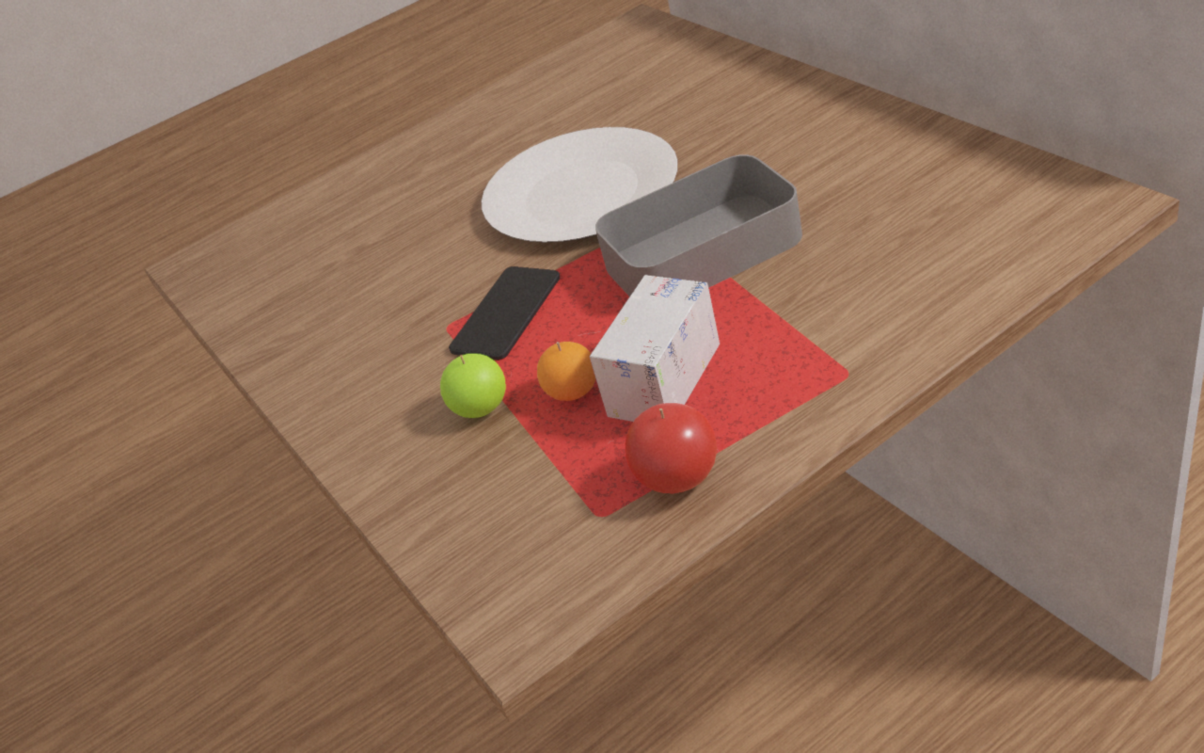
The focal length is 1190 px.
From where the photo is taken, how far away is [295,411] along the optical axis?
1.283 metres

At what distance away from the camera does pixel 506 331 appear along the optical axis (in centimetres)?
129.3

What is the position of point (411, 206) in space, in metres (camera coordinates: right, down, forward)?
(-0.249, -0.222, 1.554)

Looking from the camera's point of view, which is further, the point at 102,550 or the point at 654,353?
the point at 102,550

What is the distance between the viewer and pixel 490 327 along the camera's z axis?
1.305 meters

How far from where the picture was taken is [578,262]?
137.5cm

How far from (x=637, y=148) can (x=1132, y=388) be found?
70.1 cm

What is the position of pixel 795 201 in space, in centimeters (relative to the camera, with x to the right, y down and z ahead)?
(20.8, -18.8, 127.9)

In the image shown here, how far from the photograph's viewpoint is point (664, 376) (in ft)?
3.625

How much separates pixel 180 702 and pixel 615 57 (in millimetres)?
1426

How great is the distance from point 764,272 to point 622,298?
6.19 inches

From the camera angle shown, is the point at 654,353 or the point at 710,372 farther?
the point at 710,372

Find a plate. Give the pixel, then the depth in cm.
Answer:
[576,182], 150.1 cm

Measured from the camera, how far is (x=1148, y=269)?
4.542ft

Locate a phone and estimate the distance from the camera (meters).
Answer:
(505, 312), 1.319 meters

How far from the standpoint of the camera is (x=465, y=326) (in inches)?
51.85

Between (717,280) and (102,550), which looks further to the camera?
(102,550)

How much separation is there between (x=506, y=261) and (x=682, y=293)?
324 mm

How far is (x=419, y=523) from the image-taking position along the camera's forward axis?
111.4 centimetres
